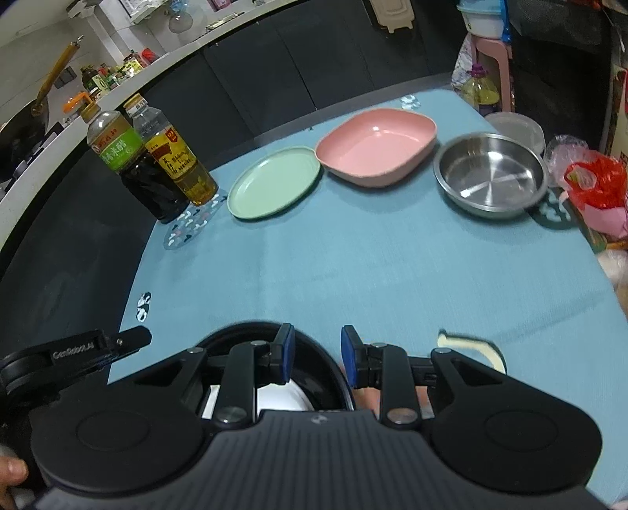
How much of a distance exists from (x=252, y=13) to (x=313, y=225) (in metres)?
1.311

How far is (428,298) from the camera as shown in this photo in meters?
0.221

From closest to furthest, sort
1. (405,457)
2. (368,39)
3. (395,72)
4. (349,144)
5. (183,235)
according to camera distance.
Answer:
(405,457) → (349,144) → (183,235) → (368,39) → (395,72)

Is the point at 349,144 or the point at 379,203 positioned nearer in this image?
the point at 379,203

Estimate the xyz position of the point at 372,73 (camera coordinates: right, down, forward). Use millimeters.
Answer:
(285, -964, 1268)

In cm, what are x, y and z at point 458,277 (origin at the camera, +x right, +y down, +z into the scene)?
(11.6, 1.4, 22.0)

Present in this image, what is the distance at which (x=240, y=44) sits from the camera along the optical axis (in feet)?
3.593

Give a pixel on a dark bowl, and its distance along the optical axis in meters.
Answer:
(328, 367), 0.174 meters

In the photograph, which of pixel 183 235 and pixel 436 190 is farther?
pixel 183 235

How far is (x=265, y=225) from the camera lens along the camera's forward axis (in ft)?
1.151

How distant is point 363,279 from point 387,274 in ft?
0.073

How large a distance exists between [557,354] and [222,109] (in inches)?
58.87

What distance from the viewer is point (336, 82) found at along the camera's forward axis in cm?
130.5

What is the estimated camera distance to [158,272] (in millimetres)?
393

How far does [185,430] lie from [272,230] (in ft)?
0.991

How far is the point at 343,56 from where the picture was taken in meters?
1.188

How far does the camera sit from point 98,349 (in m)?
0.147

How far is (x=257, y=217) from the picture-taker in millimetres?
354
